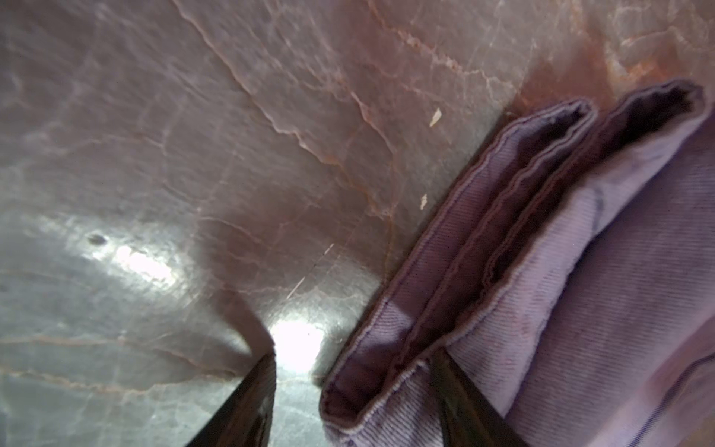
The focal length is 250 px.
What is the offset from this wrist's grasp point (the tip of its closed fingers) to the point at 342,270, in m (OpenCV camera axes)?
(-0.004, -0.034, 0.002)

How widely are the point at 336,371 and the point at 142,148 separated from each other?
0.324ft

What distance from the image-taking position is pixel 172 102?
6.5 centimetres

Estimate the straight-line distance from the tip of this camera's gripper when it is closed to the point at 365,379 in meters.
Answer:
0.017

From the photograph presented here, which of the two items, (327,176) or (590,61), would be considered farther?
(590,61)

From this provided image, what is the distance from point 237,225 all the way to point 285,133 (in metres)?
0.031

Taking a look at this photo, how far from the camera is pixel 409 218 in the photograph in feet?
0.326

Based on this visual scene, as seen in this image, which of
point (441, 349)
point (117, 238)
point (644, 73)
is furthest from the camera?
point (644, 73)

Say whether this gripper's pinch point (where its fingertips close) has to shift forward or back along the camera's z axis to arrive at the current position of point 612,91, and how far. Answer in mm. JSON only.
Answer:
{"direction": "forward", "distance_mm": 24}

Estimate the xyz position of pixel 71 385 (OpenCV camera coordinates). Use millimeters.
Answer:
(-86, 46, 75)

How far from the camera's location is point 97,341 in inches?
2.94

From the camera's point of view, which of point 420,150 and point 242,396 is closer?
point 242,396

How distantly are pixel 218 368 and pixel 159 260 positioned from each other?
0.042 meters

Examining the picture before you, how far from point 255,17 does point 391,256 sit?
8.4 centimetres

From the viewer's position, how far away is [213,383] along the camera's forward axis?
0.091 meters

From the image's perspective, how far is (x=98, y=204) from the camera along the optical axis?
0.216ft

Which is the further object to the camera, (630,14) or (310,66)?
(630,14)

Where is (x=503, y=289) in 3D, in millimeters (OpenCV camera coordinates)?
(52, 22, 88)

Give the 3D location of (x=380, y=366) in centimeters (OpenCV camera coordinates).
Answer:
(1.1, 5.7, 10.6)

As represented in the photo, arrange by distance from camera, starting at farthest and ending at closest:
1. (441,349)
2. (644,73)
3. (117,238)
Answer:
1. (644,73)
2. (441,349)
3. (117,238)

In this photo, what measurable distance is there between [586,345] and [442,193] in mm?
70

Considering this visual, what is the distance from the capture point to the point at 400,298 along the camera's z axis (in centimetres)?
10.4

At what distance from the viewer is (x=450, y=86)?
0.295ft

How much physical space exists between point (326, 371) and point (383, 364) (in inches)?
0.95

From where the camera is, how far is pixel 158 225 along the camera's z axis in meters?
0.072

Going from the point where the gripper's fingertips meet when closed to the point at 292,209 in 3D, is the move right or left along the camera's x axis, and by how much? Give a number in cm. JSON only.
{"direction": "left", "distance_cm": 2.0}

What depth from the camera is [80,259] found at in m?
0.068
